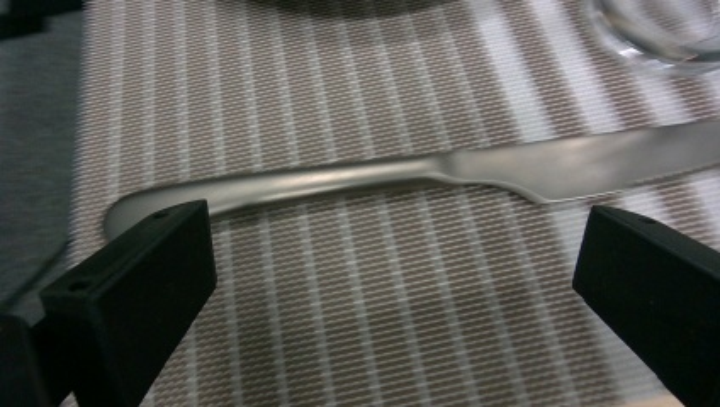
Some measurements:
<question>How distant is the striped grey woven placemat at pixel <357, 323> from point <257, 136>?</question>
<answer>Estimated: 0.073 metres.</answer>
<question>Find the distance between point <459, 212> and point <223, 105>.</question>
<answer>Around 0.094 metres.</answer>
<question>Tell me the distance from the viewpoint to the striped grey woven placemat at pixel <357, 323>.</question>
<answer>Depth: 0.109 metres.</answer>
